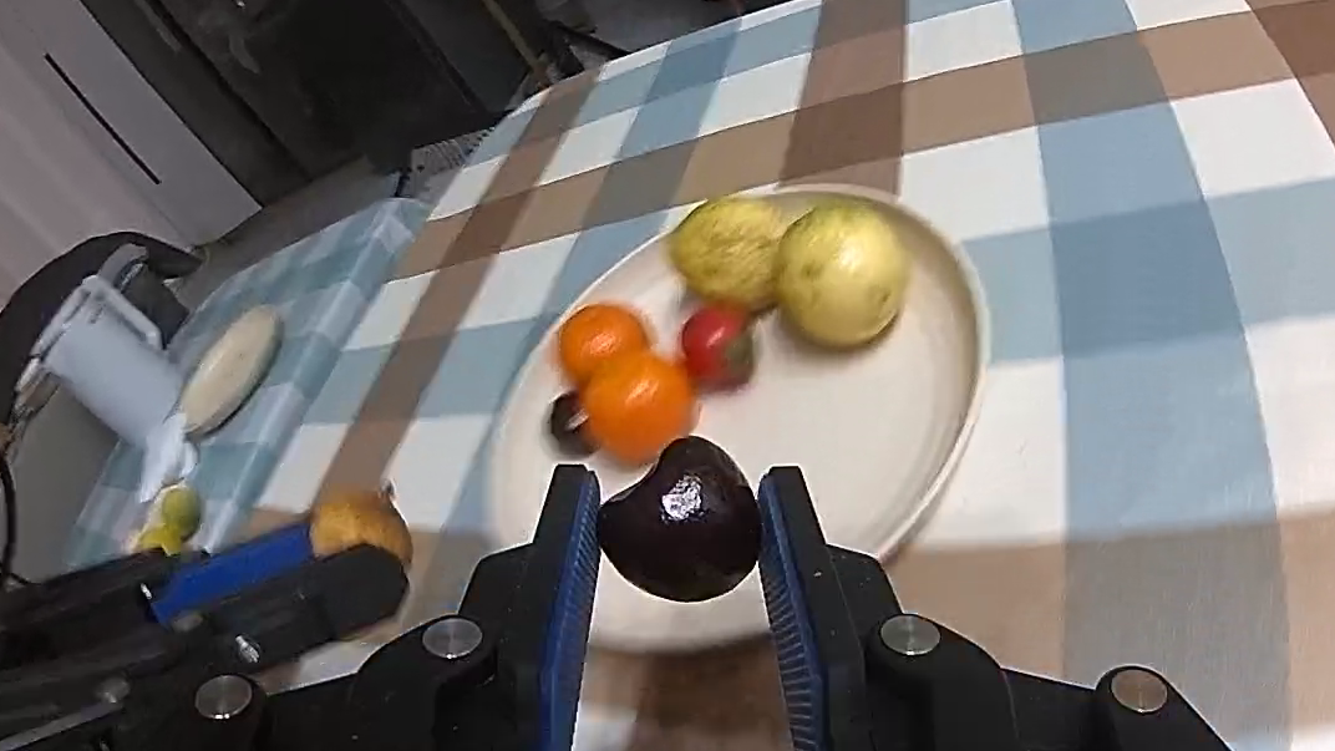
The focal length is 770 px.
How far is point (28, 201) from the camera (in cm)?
233.2
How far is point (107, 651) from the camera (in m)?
0.095
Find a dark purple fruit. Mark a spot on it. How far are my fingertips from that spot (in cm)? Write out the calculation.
Where the fingertips would meet: pixel (679, 519), depth ≈ 12.9 cm
Dark purple fruit: pixel (684, 538), depth ≈ 12.0 cm
Forward = object depth - fingertip depth = 12.0 - 12.9 = -0.9 cm
Right of the fingertips ≈ 0.1 cm
Down from the fingertips ≈ 0.1 cm
Distance = √(forward² + right² + down²) = √((-0.9)² + 0.1² + 0.1²) = 0.9 cm
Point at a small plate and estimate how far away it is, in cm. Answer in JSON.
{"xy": [229, 370], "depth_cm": 82.5}
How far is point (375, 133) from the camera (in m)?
2.200
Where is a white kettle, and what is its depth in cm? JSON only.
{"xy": [123, 358], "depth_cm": 90.0}
